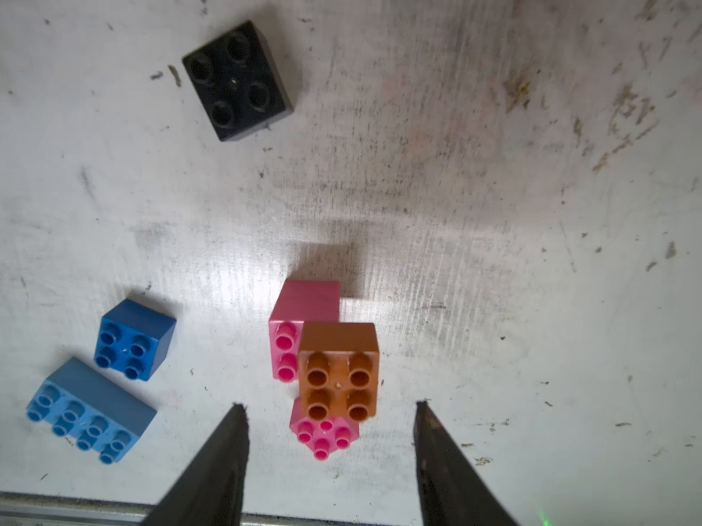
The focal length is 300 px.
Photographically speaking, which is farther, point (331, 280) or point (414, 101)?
point (331, 280)

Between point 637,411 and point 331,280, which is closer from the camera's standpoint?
point 331,280

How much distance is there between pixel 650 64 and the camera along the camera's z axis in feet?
0.455

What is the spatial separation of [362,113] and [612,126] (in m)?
0.119

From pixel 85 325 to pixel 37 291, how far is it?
0.030 m

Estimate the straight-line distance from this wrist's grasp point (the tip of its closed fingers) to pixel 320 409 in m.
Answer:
0.026

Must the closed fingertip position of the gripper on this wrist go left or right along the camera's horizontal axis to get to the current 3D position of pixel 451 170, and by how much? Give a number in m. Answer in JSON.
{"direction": "right", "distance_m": 0.055}

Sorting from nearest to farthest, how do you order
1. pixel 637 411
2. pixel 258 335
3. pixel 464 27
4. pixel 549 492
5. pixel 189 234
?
pixel 464 27, pixel 189 234, pixel 258 335, pixel 637 411, pixel 549 492

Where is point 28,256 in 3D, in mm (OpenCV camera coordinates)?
(-181, -3, 153)

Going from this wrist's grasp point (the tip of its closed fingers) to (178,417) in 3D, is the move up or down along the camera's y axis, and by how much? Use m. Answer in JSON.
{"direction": "down", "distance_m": 0.050}

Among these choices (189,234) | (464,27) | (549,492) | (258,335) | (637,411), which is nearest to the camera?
(464,27)

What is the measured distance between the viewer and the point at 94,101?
0.427 feet

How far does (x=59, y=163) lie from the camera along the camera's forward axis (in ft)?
0.453

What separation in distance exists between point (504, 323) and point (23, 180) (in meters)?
0.272

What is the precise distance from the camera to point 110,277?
0.527 ft

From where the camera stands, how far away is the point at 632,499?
23.8 centimetres

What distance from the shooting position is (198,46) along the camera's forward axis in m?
0.126

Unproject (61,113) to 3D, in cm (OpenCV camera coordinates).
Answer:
(-13.9, -6.7, 13.1)

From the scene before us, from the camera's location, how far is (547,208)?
15.9 cm

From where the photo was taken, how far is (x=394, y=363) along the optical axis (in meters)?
0.188

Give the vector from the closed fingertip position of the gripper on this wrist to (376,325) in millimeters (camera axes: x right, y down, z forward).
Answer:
(21, -15, 81)

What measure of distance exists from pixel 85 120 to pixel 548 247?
0.798 feet

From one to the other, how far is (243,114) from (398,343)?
14.2cm

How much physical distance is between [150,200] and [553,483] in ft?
1.057

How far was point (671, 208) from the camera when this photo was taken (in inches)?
6.39

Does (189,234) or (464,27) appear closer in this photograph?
(464,27)

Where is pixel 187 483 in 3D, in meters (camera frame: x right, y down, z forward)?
(-0.038, 0.048, 0.067)
